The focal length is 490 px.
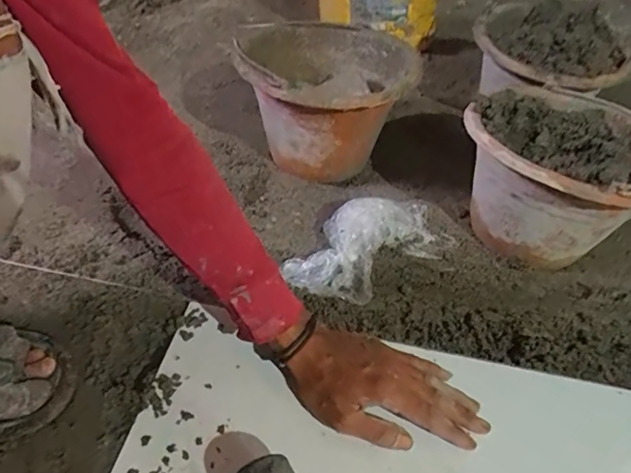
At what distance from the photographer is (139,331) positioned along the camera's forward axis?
20.48 inches

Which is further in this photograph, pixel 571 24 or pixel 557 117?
pixel 571 24

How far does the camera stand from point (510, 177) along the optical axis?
56.9cm

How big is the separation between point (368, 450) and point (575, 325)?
314 millimetres

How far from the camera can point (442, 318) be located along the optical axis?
57.3cm

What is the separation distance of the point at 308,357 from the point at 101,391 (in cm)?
20.1

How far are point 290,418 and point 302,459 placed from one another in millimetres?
39

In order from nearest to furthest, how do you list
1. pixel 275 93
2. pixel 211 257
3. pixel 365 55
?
pixel 211 257
pixel 275 93
pixel 365 55

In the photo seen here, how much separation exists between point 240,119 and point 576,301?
631 millimetres

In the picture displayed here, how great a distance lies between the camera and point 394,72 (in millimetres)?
723

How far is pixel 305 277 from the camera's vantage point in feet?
1.956

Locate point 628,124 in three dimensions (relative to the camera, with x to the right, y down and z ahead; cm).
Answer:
(41.2, -14.8, 64.6)

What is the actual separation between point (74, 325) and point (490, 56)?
2.376 feet

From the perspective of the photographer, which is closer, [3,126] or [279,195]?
[3,126]

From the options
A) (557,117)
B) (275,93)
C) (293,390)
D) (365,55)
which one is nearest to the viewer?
(293,390)

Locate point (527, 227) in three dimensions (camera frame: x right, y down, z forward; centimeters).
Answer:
(26.3, -1.1, 60.7)

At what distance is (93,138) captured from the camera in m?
0.325

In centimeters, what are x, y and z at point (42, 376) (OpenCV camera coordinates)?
(-25.5, 13.1, 45.7)

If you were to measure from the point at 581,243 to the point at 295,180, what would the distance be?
39.4 cm

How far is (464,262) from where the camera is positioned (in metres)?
0.640

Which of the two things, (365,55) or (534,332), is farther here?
(365,55)

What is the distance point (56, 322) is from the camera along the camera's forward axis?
1.756 feet

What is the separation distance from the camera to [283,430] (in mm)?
444
